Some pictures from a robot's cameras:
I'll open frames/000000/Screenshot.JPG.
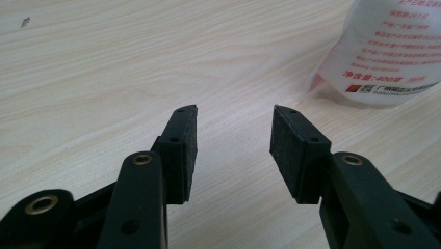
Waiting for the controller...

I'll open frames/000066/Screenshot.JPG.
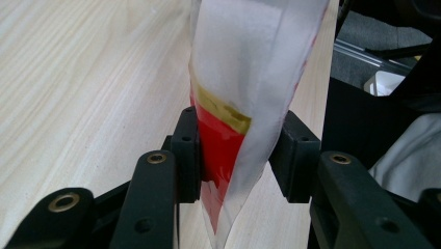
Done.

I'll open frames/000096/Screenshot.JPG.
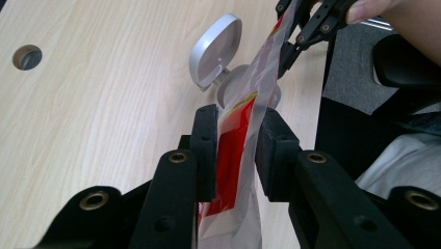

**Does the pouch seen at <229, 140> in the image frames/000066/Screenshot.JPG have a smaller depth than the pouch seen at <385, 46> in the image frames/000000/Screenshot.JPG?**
yes

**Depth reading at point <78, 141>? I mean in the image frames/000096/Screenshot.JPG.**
about 35.7 cm

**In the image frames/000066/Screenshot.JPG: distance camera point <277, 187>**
about 20.8 cm

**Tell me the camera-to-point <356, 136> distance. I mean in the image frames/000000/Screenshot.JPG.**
about 16.7 cm

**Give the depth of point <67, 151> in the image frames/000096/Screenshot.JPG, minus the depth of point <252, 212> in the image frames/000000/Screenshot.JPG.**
21.7 cm

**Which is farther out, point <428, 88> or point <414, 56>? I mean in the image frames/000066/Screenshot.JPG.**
point <414, 56>

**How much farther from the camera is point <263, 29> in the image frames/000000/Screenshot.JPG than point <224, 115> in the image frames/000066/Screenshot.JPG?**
15.1 cm

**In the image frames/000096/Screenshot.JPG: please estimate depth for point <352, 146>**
about 44.6 cm

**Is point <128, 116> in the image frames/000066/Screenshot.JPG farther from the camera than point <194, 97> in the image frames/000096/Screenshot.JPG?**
no

